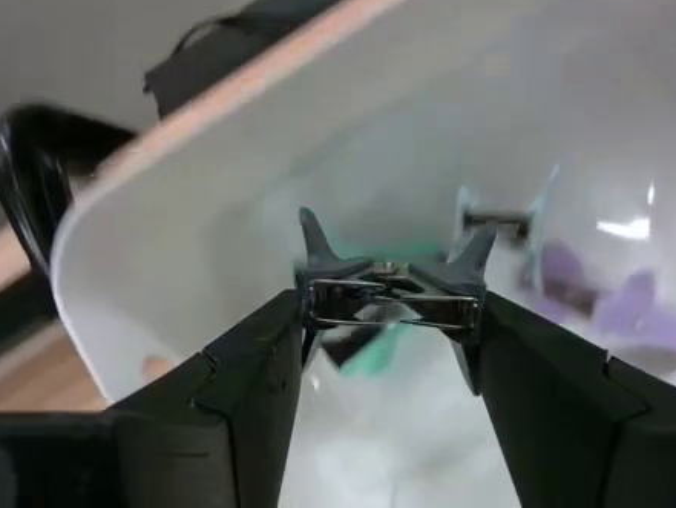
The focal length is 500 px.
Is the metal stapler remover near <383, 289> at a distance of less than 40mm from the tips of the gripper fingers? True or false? true
